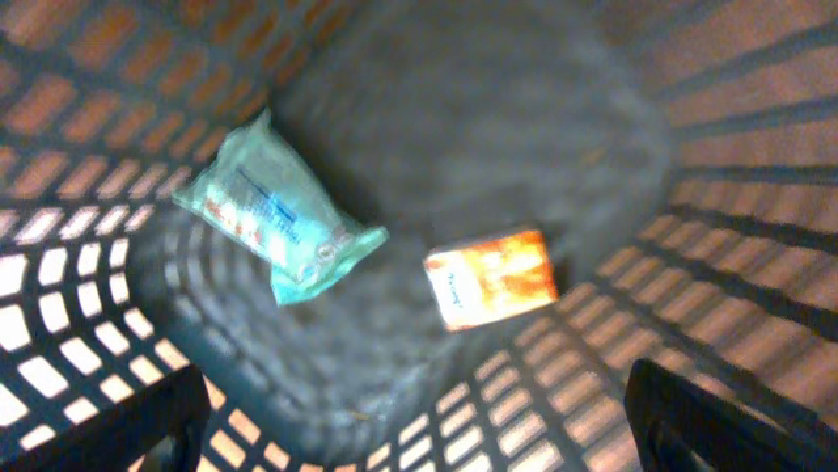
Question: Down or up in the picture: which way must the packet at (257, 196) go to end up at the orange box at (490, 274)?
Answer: down

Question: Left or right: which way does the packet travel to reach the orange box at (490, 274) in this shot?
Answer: right

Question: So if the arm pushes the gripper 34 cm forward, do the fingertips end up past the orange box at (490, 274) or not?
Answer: Yep.

